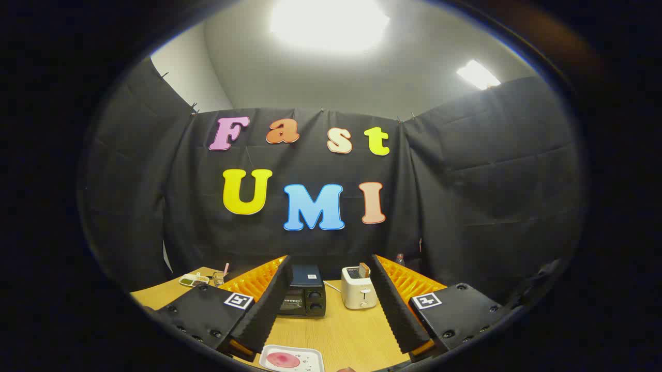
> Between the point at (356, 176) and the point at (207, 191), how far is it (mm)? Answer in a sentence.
The vector from the point at (207, 191) to the point at (356, 176) has a length of 954 mm.
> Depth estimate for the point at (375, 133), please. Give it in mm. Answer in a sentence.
From the viewpoint of this photo, the point at (375, 133) is 1149 mm away.
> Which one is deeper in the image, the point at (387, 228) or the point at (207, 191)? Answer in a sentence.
Between the point at (207, 191) and the point at (387, 228), the greater distance from the camera belongs to the point at (387, 228).
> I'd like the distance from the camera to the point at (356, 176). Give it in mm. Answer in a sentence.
The camera is separated from the point at (356, 176) by 1045 mm.
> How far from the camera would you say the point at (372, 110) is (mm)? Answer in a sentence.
The camera depth at the point at (372, 110) is 2121 mm.
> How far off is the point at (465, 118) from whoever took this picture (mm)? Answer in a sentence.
Along the camera's viewing axis, the point at (465, 118) is 656 mm out.
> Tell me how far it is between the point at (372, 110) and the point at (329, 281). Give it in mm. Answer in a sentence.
As the crow flies, the point at (372, 110) to the point at (329, 281) is 2373 mm.
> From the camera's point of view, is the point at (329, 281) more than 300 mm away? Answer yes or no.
yes
